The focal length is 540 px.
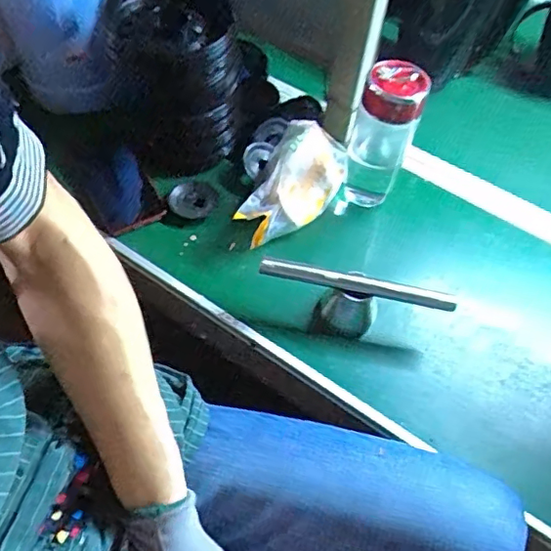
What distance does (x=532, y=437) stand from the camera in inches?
21.46

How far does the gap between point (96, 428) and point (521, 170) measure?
3.742 ft

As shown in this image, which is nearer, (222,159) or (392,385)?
(392,385)

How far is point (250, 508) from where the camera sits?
1.434 ft

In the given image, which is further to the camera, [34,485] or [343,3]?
[343,3]

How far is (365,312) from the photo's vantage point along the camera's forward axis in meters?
0.571

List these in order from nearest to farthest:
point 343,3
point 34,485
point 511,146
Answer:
1. point 34,485
2. point 343,3
3. point 511,146

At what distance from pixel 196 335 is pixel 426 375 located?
0.964 ft

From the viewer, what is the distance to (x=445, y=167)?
2.511 ft

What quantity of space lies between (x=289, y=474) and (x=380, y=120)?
38.0cm

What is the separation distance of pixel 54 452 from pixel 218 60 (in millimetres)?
418

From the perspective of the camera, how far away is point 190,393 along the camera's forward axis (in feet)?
1.592

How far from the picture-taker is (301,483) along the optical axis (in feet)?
1.435

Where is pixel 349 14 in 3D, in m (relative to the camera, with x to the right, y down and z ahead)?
(0.081, -0.286, 0.595)

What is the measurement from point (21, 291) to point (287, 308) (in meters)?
0.306

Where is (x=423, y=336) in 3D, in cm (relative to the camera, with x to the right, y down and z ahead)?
(16.4, 6.8, 60.2)

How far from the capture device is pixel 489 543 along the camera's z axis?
43.4 cm

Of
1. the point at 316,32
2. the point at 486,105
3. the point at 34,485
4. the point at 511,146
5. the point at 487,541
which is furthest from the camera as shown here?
the point at 511,146

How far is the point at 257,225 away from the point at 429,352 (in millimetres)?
238

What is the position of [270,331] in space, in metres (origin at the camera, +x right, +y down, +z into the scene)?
(-0.006, 0.061, 0.590)

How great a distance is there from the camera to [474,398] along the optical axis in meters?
0.567

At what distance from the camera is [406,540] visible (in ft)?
1.426

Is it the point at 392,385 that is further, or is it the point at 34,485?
the point at 392,385
